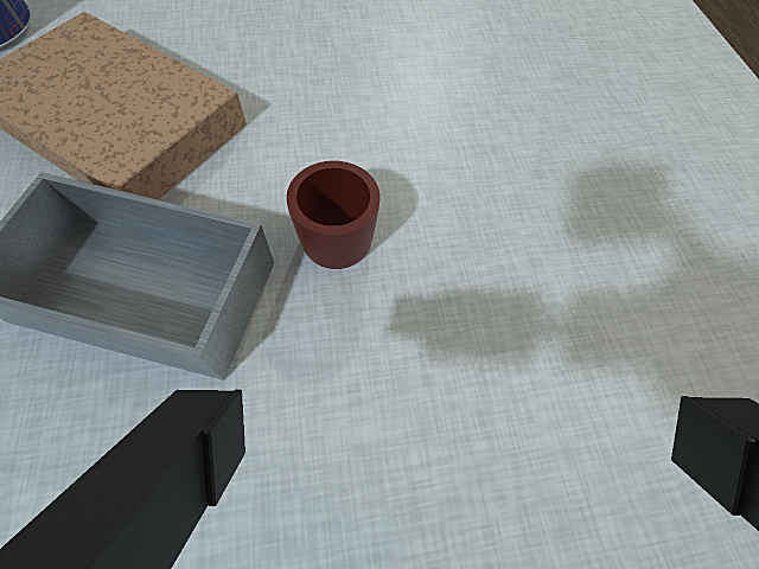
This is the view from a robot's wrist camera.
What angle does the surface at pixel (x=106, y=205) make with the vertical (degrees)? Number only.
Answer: 0
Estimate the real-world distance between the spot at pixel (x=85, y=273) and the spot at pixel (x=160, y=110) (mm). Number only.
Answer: 102
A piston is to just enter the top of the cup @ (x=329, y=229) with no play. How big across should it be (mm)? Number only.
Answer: 36
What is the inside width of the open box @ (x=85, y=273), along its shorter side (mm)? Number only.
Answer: 61
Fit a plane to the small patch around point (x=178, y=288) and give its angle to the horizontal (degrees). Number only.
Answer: 0
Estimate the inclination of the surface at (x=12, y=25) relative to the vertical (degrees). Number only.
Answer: 0
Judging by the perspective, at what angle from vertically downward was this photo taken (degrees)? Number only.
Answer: 27
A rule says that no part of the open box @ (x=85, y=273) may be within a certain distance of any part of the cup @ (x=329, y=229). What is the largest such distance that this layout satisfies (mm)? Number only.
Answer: 15
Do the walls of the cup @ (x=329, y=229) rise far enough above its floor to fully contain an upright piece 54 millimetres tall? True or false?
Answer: false
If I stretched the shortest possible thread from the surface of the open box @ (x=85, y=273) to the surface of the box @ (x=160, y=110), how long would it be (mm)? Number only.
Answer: 6
